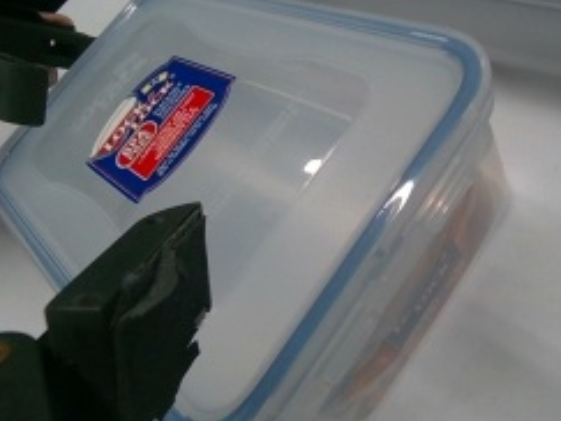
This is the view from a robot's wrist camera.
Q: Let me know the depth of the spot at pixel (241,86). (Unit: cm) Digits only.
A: 16.7
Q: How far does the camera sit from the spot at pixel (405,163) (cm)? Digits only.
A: 12.3
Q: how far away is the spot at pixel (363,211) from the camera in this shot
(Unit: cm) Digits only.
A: 12.3
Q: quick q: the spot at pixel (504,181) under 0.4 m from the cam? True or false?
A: true
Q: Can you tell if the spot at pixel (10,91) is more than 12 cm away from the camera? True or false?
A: true
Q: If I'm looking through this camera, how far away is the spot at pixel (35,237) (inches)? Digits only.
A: 7.4
